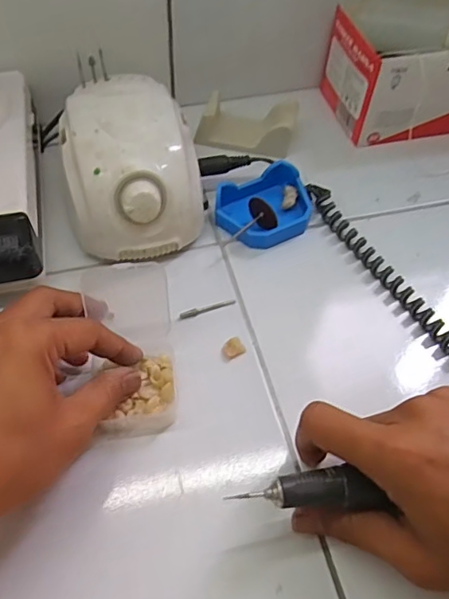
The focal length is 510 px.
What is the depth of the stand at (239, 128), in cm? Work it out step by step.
Endpoints: (200, 118), (294, 129)
Actual size ≈ 8.9 cm
Apparent size = √((294 - 200)² + (129 - 118)²) = 95 px
Distance from the camera = focal length × actual size / apparent size = 510 × 8.9 / 95 = 47.8 cm
